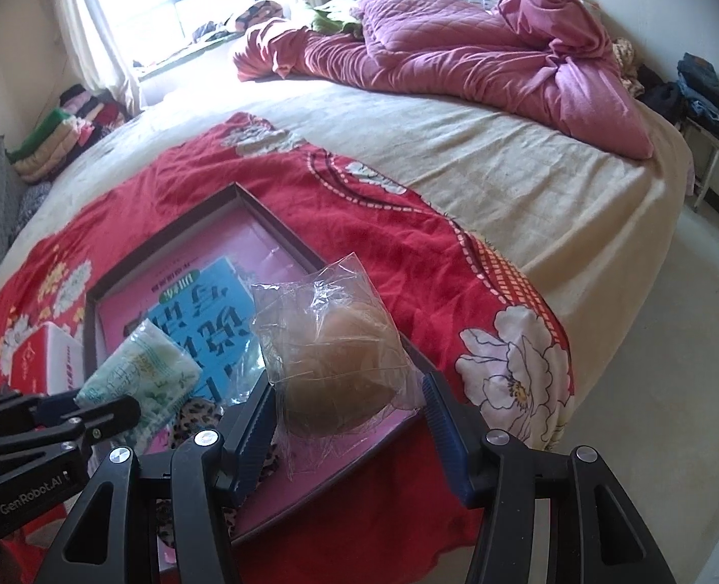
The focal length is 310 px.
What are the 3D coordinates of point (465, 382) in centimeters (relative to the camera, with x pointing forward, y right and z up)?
(17.7, 6.5, -5.5)

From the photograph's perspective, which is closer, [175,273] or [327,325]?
[327,325]

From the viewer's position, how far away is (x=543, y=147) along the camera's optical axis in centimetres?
34.0

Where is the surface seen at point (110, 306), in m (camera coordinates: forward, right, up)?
(0.269, -0.279, -0.015)

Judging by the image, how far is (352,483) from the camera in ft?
0.507

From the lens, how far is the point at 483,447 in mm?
69

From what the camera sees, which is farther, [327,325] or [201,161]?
[201,161]

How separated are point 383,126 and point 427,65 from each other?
0.603ft

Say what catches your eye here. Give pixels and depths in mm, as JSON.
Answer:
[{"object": "crumpled pink quilt", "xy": [463, 54], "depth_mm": 434}]

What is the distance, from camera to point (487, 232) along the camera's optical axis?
0.259 m

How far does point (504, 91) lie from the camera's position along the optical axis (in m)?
0.399

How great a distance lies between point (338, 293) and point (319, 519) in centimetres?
13.4

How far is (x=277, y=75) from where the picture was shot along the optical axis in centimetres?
82.4

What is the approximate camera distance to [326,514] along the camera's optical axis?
145 mm

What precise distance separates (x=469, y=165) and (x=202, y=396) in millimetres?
352

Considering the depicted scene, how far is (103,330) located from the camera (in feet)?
0.826

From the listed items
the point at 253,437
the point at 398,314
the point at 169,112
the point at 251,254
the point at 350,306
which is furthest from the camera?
the point at 169,112

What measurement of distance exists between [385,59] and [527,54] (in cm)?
29.3
